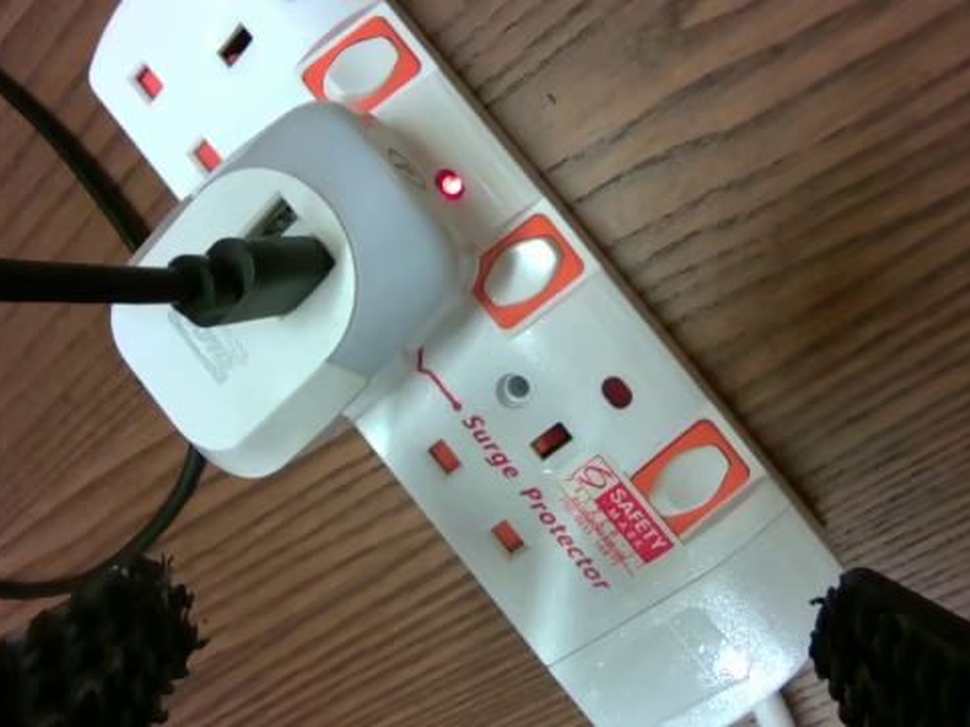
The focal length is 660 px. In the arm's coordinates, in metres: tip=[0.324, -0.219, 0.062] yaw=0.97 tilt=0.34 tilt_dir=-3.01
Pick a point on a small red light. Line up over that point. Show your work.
Small red light: at (449, 180)
Spot straight below the gripper: (566, 490)
Offset right in the image ≈ -0.026 m
Offset up in the image ≈ 0.063 m
Image right, in the arm's axes = (cos(yaw), sin(yaw)) = (cos(0.97), sin(0.97)) = (0.565, 0.825)
Image up, in the arm's axes = (-sin(yaw), cos(yaw)) = (-0.825, 0.565)
Move = offset right * image right + offset up * image up = -0.026 * (0.565, 0.825) + 0.063 * (-0.825, 0.565) = (-0.067, 0.014) m
Target = tip + move = (0.324, -0.219) + (-0.067, 0.014) = (0.257, -0.205) m
Length of the move = sqrt((-0.067)^2 + 0.014^2) = 0.068 m
Lined up before the move (within 0.02 m)? 0.068 >= 0.02, so no
